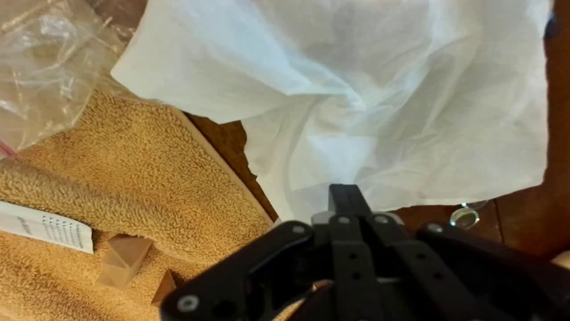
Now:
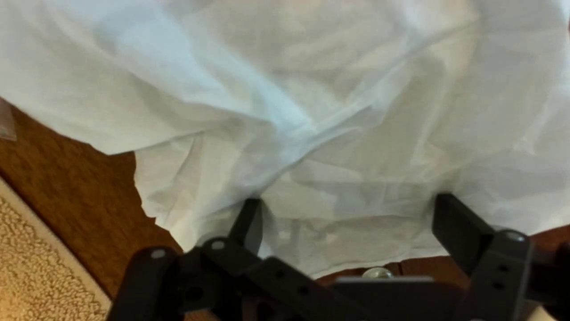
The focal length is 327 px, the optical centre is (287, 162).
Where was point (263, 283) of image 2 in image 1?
on the gripper
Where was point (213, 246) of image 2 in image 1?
on the gripper
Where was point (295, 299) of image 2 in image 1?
on the gripper
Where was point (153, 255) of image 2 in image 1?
on the gripper
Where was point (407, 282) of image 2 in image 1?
on the gripper
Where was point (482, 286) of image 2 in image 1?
on the gripper
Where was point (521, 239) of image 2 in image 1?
on the gripper
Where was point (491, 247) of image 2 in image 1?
on the gripper
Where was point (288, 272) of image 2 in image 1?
on the gripper
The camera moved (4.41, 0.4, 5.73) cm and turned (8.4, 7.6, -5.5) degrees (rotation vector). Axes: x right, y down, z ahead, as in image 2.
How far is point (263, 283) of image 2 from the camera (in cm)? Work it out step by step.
Same point in image 1: it moves with the camera, so can't triangulate
Estimated depth: about 8.8 cm
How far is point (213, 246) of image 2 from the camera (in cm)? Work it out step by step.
Same point in image 1: it moves with the camera, so can't triangulate
Estimated depth: about 11.4 cm
